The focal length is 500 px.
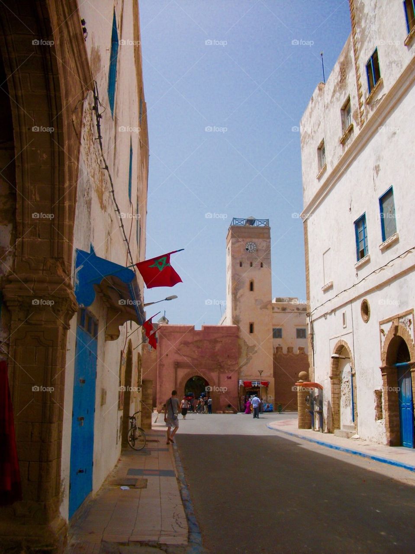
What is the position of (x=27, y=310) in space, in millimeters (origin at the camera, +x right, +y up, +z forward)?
(-1626, -300, 4535)

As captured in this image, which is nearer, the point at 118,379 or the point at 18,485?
the point at 18,485

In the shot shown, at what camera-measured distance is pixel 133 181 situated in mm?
13633

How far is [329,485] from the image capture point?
8.27 metres

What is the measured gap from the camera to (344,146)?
17266 mm

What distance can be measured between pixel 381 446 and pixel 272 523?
28.9 feet

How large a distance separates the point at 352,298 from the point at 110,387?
32.1ft

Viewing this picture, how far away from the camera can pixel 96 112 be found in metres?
6.44

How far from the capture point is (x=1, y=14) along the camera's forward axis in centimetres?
418

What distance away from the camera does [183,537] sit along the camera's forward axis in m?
5.32

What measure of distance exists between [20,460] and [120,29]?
8236 mm

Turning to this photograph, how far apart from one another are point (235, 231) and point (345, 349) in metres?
31.7

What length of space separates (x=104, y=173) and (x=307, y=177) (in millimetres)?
15935

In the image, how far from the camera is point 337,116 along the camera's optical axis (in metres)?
18.2

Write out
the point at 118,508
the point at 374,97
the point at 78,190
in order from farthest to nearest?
1. the point at 374,97
2. the point at 118,508
3. the point at 78,190

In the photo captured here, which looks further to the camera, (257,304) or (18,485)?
(257,304)

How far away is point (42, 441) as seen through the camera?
438 cm

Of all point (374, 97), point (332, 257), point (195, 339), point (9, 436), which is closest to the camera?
point (9, 436)

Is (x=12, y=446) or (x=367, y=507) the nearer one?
(x=12, y=446)

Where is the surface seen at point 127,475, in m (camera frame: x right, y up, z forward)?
(-1.46, -3.64, 9.17)

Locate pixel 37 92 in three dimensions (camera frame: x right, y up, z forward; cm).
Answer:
(-156, 170, 461)

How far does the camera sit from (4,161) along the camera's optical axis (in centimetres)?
477

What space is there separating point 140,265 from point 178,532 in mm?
3345
